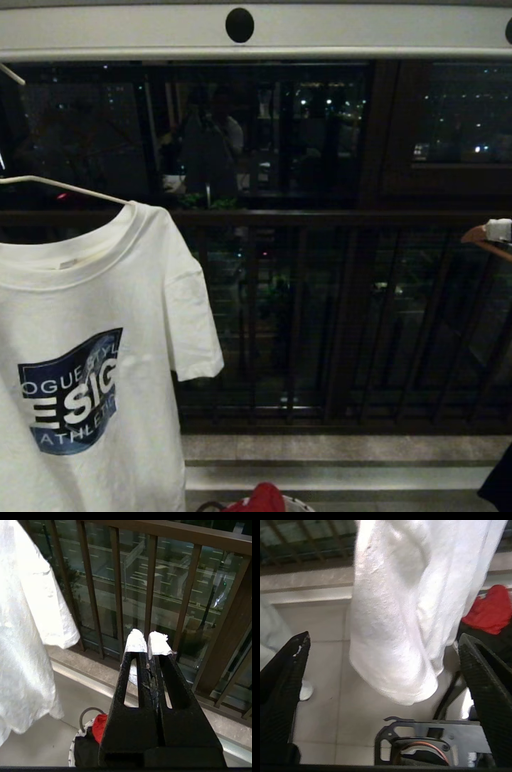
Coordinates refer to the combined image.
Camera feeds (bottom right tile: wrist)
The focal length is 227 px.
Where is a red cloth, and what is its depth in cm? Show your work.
Location: (490, 611)
Edges: (479, 629), (507, 589)
Apparent size = √((507 − 479)² + (629 − 589)²) = 49 px
Actual size ≈ 18.4 cm
Distance from the camera = focal length × actual size ÷ apparent size = 227 × 18.4 ÷ 49 = 85.2 cm
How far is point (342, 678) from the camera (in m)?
1.29
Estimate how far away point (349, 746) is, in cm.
119.0
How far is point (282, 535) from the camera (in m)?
1.08
